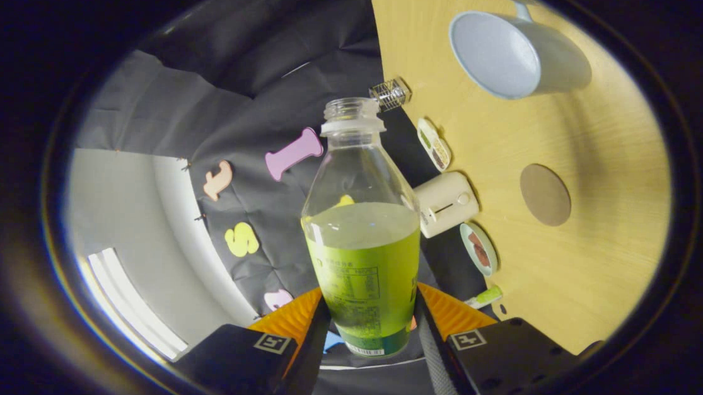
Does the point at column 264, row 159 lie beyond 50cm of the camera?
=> Yes.
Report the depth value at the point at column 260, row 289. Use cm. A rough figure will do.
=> The point at column 260, row 289 sits 94cm from the camera.
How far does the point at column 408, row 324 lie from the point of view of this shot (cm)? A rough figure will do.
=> The point at column 408, row 324 lies at roughly 11cm from the camera.
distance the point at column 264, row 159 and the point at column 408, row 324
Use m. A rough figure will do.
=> The distance separating the point at column 264, row 159 and the point at column 408, row 324 is roughly 0.93m.
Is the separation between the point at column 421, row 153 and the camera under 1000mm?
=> Yes.
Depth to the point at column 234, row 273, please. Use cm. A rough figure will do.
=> From the viewpoint of this photo, the point at column 234, row 273 is 98cm away.
